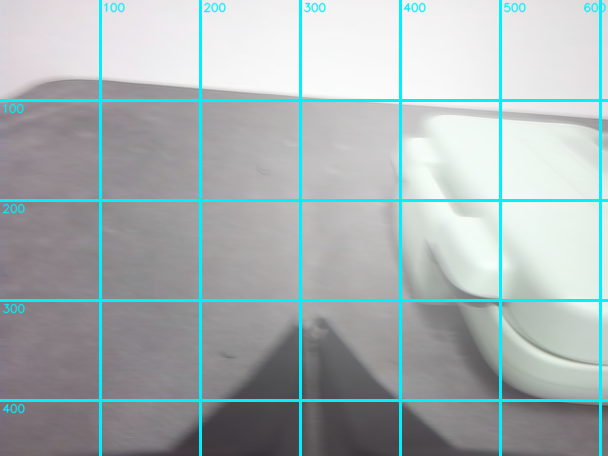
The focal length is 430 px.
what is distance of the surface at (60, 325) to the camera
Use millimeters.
266 mm
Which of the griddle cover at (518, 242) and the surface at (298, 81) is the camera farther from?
the surface at (298, 81)
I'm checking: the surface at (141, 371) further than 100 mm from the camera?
yes
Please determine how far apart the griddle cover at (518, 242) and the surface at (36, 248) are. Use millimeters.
329 mm
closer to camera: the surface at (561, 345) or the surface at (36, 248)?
the surface at (561, 345)
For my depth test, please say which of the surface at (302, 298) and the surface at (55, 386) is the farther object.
the surface at (302, 298)
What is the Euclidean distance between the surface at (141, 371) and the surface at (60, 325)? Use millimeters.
66 mm
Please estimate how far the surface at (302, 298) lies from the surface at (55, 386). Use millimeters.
153 mm
